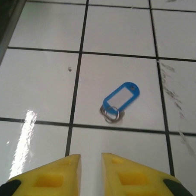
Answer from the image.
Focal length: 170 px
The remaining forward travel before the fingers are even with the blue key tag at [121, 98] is 10.5 centimetres.
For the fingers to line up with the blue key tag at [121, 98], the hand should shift 3.5 centimetres to the right.
